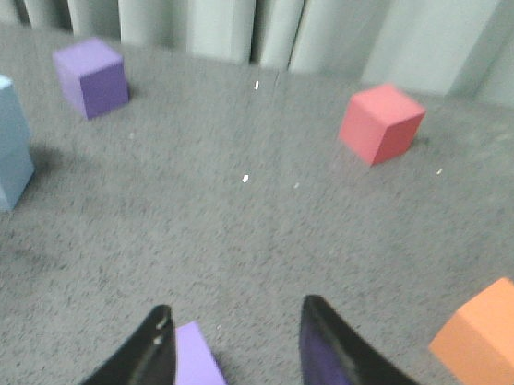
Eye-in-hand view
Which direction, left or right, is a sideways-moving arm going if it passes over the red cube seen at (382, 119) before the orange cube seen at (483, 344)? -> Right
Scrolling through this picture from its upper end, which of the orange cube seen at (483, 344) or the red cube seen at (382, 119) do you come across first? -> The red cube
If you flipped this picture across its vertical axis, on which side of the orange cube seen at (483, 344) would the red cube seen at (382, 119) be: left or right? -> Right
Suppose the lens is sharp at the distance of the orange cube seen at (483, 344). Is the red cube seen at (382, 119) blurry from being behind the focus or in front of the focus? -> Behind the focus
